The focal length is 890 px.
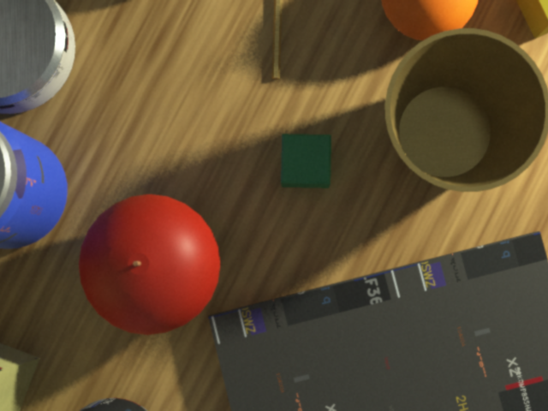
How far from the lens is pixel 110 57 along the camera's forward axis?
23.01 inches

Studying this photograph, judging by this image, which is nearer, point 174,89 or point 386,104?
point 386,104

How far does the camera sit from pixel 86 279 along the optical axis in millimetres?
511

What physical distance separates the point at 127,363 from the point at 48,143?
15.1 centimetres

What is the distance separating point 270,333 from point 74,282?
0.130 meters

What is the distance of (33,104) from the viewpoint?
57.1 centimetres

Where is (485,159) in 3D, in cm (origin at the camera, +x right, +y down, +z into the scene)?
(13.3, -2.9, 56.1)

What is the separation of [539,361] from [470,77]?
18.1 cm

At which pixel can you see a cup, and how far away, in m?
(467, 110), 0.572 m

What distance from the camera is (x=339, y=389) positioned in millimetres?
552

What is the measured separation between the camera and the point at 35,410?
56.9cm

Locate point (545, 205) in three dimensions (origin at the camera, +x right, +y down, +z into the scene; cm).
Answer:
(17.3, 0.0, 57.0)

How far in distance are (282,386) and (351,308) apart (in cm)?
6.4

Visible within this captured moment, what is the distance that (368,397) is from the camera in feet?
1.807

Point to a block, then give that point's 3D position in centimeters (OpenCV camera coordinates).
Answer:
(306, 160), at (2.0, -2.7, 54.6)

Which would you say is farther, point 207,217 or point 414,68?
point 207,217

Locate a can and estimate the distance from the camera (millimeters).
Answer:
(2, 51), 551 millimeters

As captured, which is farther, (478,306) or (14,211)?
(478,306)

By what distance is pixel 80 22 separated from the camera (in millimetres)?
587

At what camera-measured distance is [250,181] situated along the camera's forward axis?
576 millimetres
